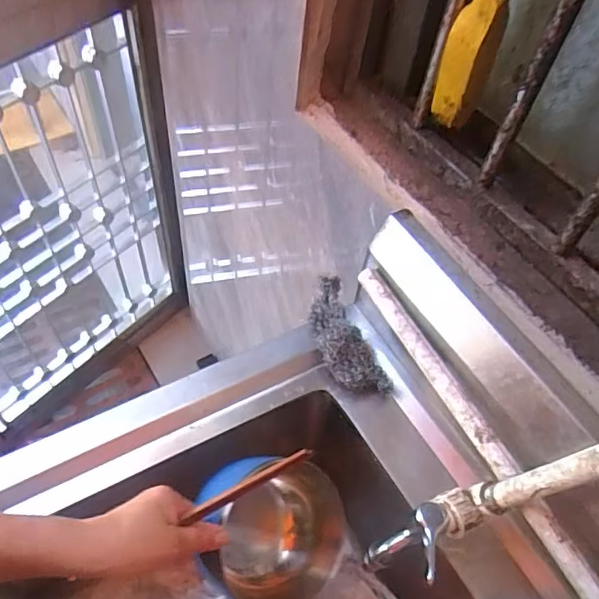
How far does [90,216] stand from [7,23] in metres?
0.380

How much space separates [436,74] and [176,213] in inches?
34.87

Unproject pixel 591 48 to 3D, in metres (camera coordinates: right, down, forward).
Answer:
(0.253, -0.214, 0.516)

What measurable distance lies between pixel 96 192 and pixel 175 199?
0.788ft

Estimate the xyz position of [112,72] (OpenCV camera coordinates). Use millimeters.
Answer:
(-330, -391, 983)

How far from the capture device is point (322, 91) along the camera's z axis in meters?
0.700

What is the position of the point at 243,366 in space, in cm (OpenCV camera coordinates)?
(-6.2, 7.5, 57.6)

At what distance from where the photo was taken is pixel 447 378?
48.9cm

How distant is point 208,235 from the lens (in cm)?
140.5

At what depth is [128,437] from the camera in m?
0.504

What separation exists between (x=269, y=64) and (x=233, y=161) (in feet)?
0.807

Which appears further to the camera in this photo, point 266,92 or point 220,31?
point 266,92

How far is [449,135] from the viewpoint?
0.601 metres

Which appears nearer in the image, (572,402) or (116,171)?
(572,402)

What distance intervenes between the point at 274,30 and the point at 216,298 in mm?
722

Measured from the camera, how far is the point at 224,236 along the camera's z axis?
1.416 meters

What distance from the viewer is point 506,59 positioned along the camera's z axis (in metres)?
0.602

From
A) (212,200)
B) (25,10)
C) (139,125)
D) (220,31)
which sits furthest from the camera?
(212,200)

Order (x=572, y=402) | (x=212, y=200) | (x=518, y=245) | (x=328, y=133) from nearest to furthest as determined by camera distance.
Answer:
(x=572, y=402) < (x=518, y=245) < (x=328, y=133) < (x=212, y=200)

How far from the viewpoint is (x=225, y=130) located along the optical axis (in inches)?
46.47

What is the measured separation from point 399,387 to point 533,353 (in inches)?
6.14

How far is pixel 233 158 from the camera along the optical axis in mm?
1246

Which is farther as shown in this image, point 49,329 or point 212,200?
point 49,329
